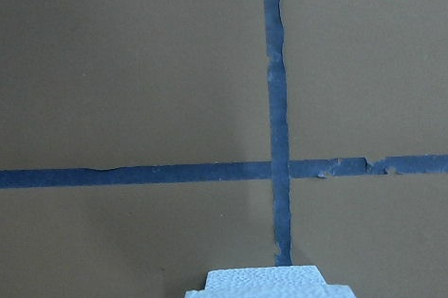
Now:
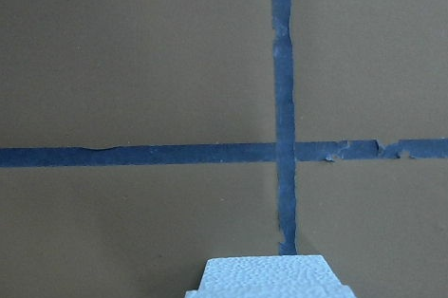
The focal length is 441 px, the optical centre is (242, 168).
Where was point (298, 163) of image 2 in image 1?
[292, 180]
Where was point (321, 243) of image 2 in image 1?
[314, 254]
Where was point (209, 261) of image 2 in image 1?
[209, 273]
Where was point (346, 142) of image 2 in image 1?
[337, 160]
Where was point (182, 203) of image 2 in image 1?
[184, 219]
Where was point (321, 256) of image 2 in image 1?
[315, 267]
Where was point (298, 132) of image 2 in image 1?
[292, 151]
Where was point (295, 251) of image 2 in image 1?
[290, 263]
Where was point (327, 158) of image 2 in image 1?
[320, 174]
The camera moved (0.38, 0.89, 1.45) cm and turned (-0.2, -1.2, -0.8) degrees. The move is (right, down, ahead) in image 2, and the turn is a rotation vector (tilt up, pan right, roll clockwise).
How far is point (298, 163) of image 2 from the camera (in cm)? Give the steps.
Match in image 1: (292, 180)
Lens distortion: small
Without the rotation = (292, 180) rotated by (0.2, 1.2, 0.8) degrees = (301, 179)
Shift in y = 179 - 163 = 16 px
Pixels from centre = 179 - 168 = 11 px
Depth = (focal length × move down - pixels from centre × move ahead) / shift = (441 × 0.89 - 11 × 1.45) / 16 = (392.49 - 15.95) / 16 = 376.54 / 16 = 23.5 cm
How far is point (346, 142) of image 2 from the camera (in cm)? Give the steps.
Match in image 1: (337, 160)
Lens distortion: small
Without the rotation = (337, 160) rotated by (0.2, 1.2, 0.8) degrees = (347, 160)
Shift in y = 160 - 142 = 18 px
Pixels from centre = 160 - 168 = -8 px
Depth = (focal length × move down - pixels from centre × move ahead) / shift = (441 × 0.89 - (-8) × 1.45) / 18 = (392.49 - (-11.6)) / 18 = 404.09 / 18 = 22.4 cm
